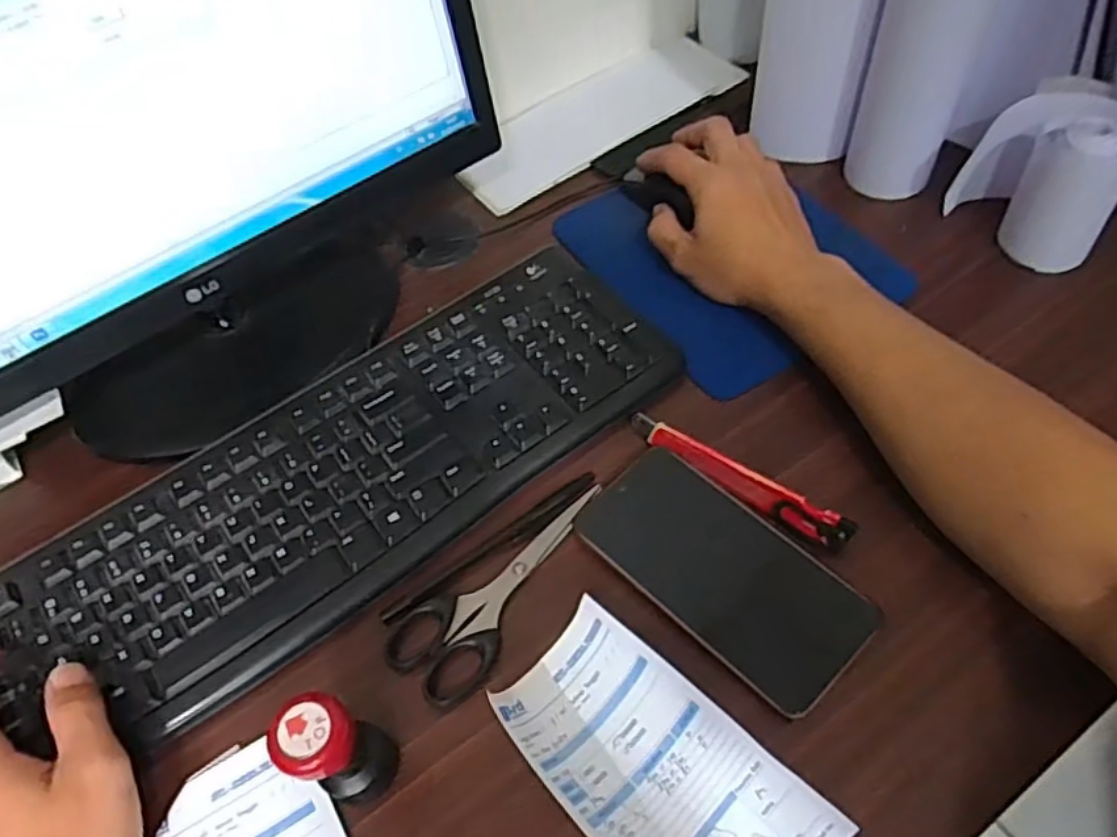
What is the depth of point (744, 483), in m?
0.425
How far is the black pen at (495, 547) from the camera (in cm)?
43.1
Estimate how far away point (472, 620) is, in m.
0.415
